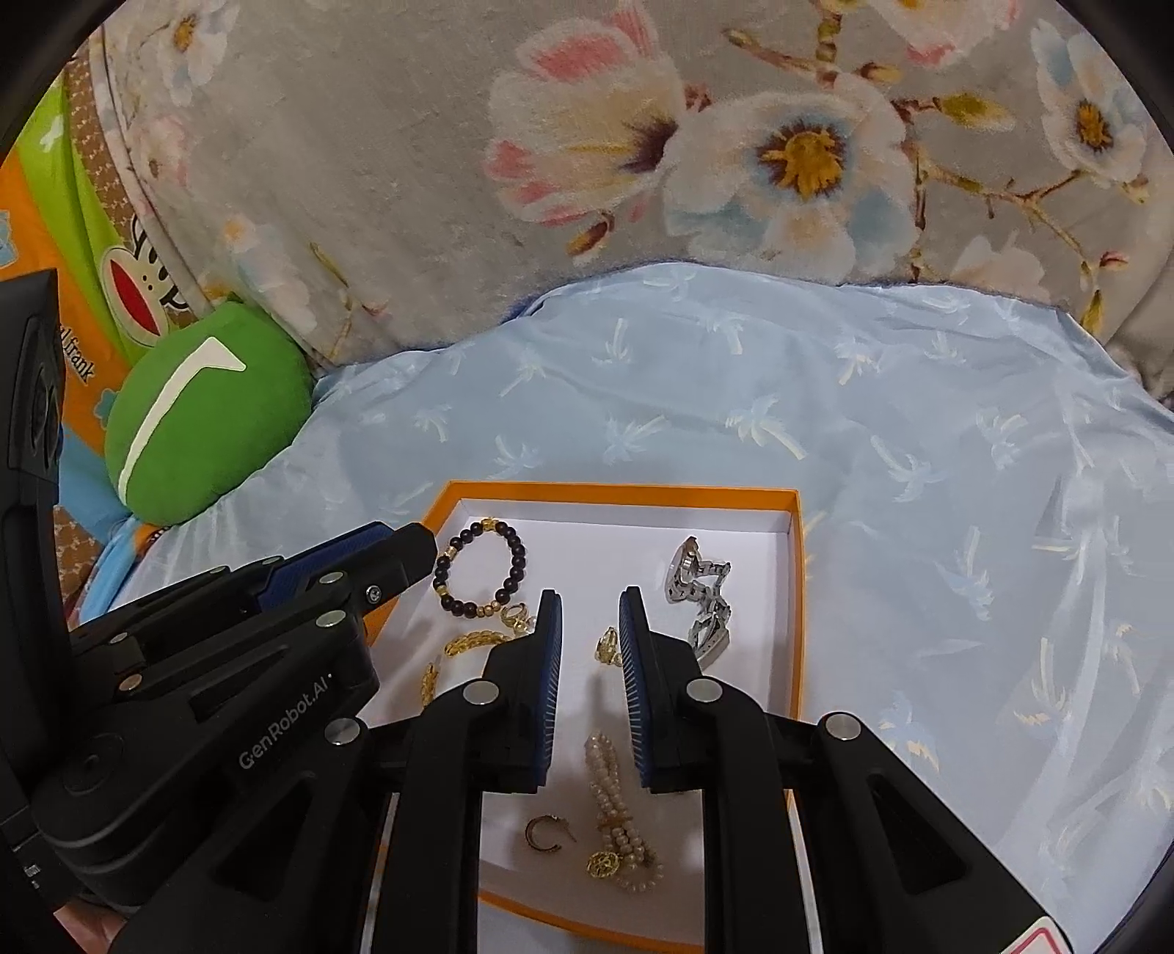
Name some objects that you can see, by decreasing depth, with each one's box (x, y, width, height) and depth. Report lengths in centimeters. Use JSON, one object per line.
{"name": "orange and white box", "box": [360, 482, 444, 470], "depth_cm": 25.6}
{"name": "black bead bracelet", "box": [433, 517, 93, 102], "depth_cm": 24.1}
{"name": "gold bracelet", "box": [420, 603, 116, 104], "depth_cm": 22.7}
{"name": "gold ring", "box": [500, 602, 36, 34], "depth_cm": 22.7}
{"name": "pearl bracelet", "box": [585, 732, 79, 162], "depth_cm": 12.3}

